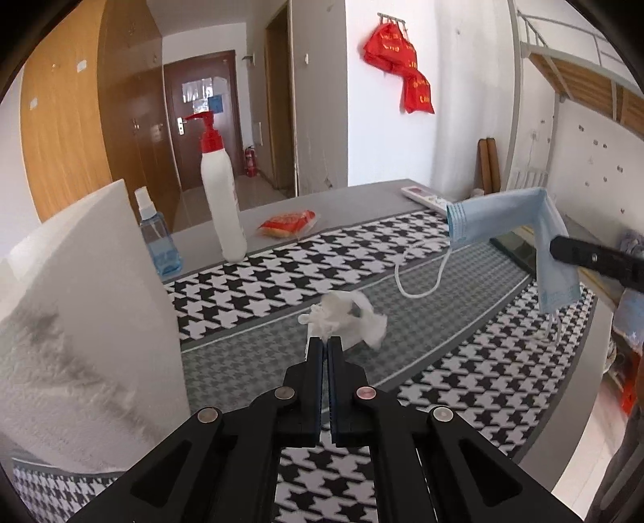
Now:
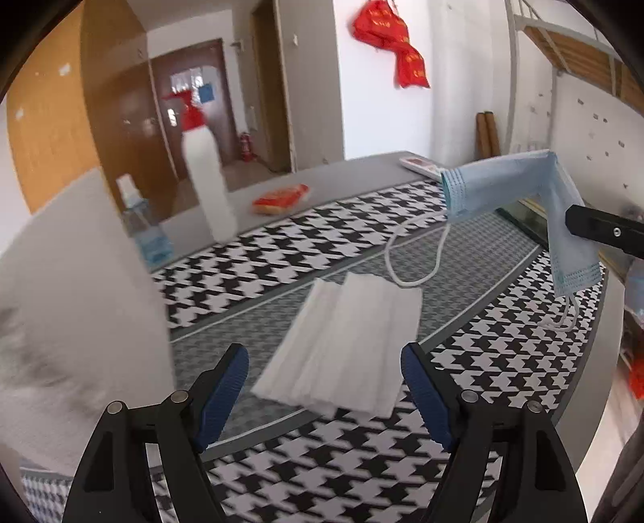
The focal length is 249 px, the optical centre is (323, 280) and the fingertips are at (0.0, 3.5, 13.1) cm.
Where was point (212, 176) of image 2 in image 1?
[226, 198]
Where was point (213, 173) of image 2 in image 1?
[228, 196]
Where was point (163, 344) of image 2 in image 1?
[177, 354]
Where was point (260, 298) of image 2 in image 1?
[268, 317]
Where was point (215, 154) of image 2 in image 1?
[231, 178]
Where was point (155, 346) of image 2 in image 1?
[170, 356]
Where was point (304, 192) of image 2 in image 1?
[310, 218]
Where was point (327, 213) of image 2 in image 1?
[331, 239]
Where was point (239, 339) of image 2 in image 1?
[248, 354]
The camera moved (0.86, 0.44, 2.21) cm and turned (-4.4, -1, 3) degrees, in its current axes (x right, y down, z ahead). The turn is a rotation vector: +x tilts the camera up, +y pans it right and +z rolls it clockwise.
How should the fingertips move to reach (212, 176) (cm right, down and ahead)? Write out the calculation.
In image 1: (226, 198)
Lens distortion: too large to triangulate
Depth by eye ≈ 23.7 cm
Right of the camera ≈ -12.3 cm
Down from the camera ≈ -11.5 cm
From the fingertips = (right, down, depth) - fingertips = (-12.3, -11.5, 23.7) - (0.0, 3.5, 13.1) = (-12.3, -15.0, 10.6) cm
Between the fingers? no
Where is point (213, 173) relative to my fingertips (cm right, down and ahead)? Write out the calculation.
In image 1: (228, 196)
Lens distortion: too large to triangulate
Depth by eye ≈ 23.6 cm
Right of the camera ≈ -12.2 cm
Down from the camera ≈ -11.8 cm
From the fingertips = (right, down, depth) - fingertips = (-12.2, -11.8, 23.6) - (0.0, 3.5, 13.1) = (-12.2, -15.3, 10.5) cm
Between the fingers? no
